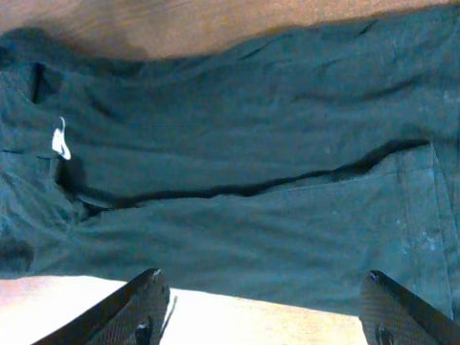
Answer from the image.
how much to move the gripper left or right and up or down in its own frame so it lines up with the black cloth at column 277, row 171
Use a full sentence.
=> It's 1.2 cm right and 4.7 cm down in the gripper's frame.
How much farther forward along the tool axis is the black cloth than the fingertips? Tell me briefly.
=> 18.9 cm or so.
